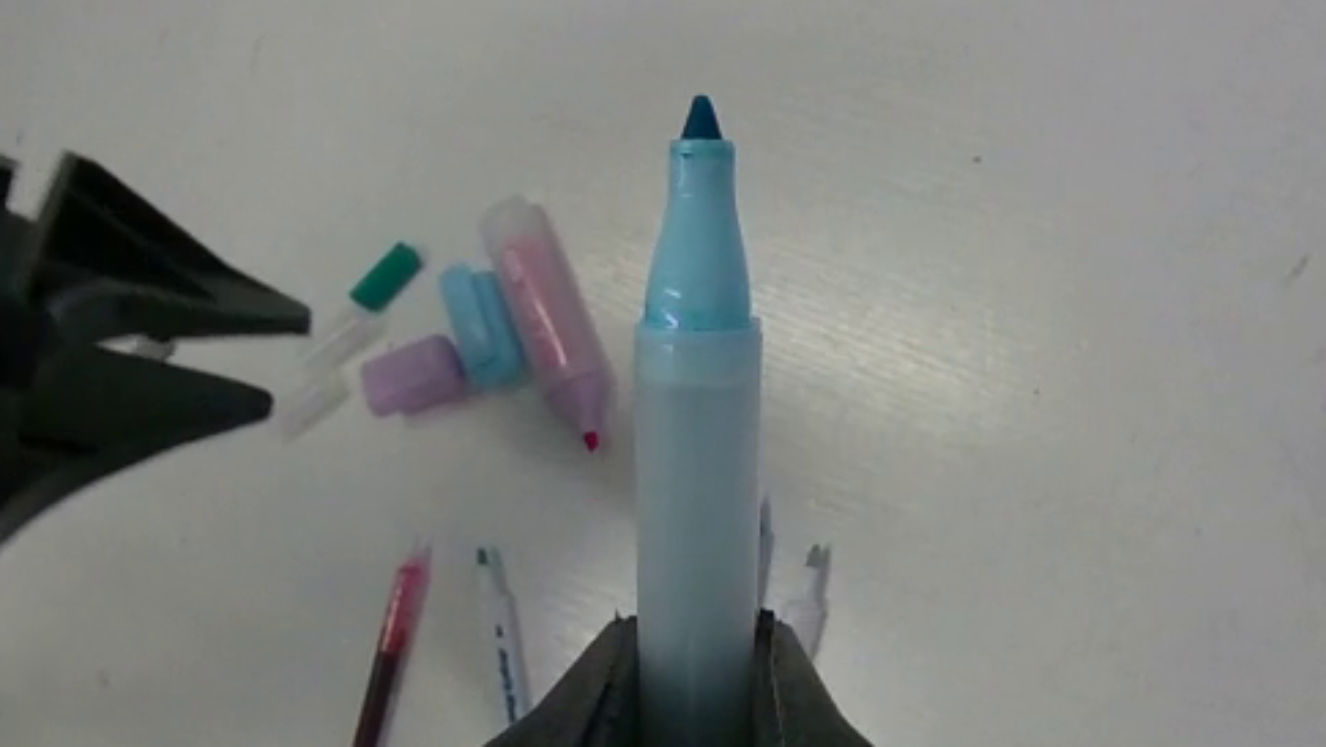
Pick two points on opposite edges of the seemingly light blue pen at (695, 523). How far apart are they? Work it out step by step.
Actual span ≈ 1.4 cm
Opposite edges: (641, 523), (758, 523)
Span in pixels = 758 - 641 = 117 px
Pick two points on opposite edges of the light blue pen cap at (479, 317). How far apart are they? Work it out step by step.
Actual span ≈ 4.8 cm
Opposite edges: (462, 266), (502, 385)
Span in pixels = sqrt((502 - 462)^2 + (385 - 266)^2) = 126 px
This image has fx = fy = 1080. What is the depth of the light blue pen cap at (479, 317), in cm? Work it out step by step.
Distance = focal length * actual span / span in pixels = 1080 * 4.8 / 126 = 41.1 cm
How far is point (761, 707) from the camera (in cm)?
11.3
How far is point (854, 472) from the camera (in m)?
0.360
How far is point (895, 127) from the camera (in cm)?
35.9
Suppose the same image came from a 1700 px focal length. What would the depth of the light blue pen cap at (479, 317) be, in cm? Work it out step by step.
Distance = focal length * actual span / span in pixels = 1700 * 4.8 / 126 = 64.8 cm
